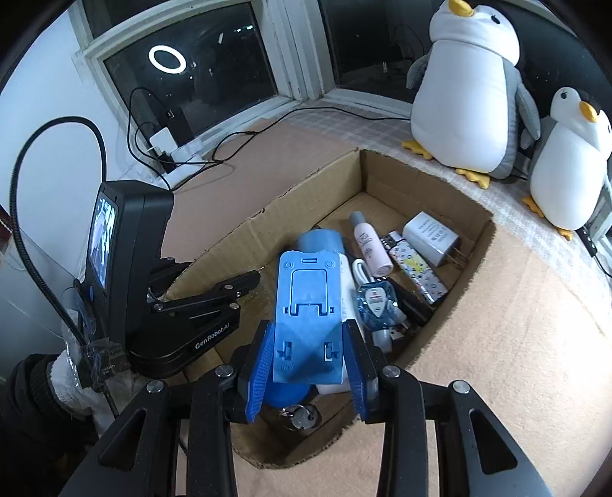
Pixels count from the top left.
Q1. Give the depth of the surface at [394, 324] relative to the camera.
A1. The surface at [394, 324] sits about 172 mm away.

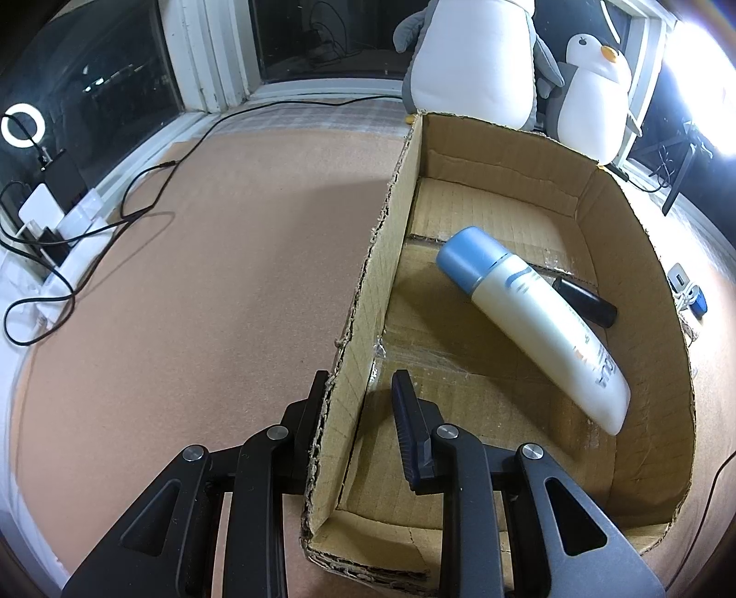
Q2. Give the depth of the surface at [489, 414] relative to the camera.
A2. The surface at [489, 414] sits about 120 mm away.

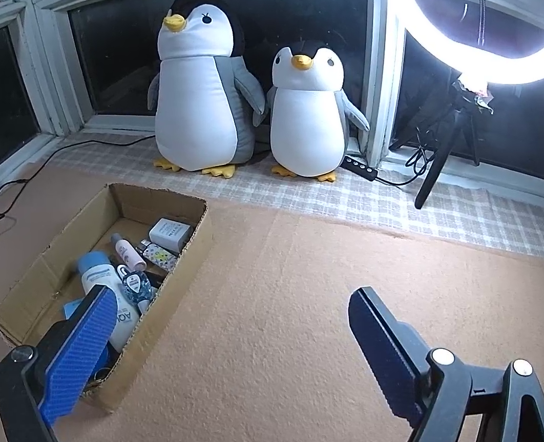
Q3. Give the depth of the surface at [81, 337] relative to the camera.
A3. The surface at [81, 337] sits about 80 mm away.

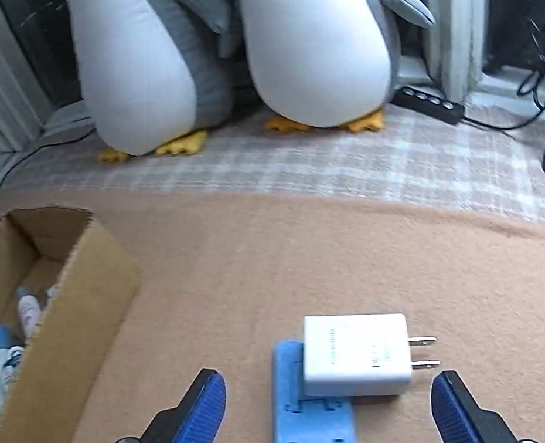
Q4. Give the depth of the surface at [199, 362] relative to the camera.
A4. The surface at [199, 362] sits about 191 mm away.

